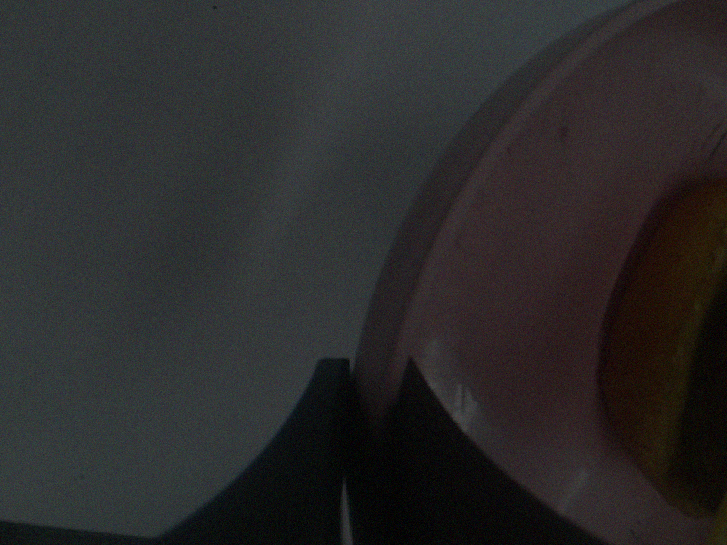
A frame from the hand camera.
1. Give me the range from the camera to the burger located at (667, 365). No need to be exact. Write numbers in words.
fourteen centimetres
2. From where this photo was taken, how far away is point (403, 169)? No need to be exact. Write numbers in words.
thirty-one centimetres
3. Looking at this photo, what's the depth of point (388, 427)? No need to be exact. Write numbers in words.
nine centimetres
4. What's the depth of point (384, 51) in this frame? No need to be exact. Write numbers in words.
thirty centimetres
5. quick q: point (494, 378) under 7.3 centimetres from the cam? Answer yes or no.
no
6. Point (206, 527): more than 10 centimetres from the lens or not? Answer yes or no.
no
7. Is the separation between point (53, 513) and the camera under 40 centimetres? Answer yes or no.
yes
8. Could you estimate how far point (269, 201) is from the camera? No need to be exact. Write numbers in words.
twenty-seven centimetres
